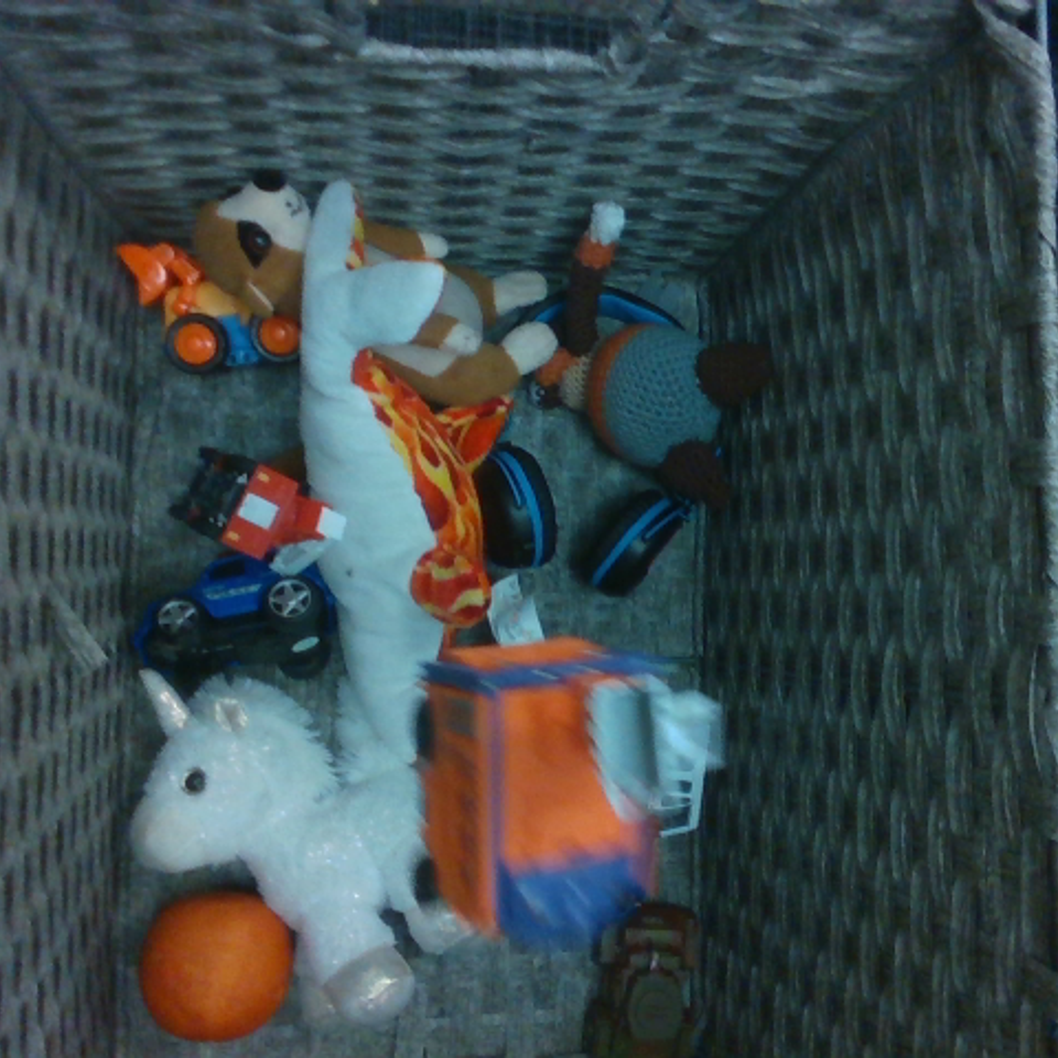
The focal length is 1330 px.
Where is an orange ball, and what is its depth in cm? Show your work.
Position in the image: (214, 966)
Edge pixels: (139, 965), (292, 965)
Size in pixels = 292 - 139 = 153 px
True size ~ 7.6 cm
Depth = focal length * true size / size in pixels = 1330 * 7.6 / 153 = 66.1 cm
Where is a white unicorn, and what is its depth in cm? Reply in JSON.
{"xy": [267, 816], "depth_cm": 69.5}
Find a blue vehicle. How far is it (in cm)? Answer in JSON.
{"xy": [243, 618], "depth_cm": 69.2}
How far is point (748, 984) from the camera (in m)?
0.733
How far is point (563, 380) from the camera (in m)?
0.755
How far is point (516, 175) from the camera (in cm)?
61.9
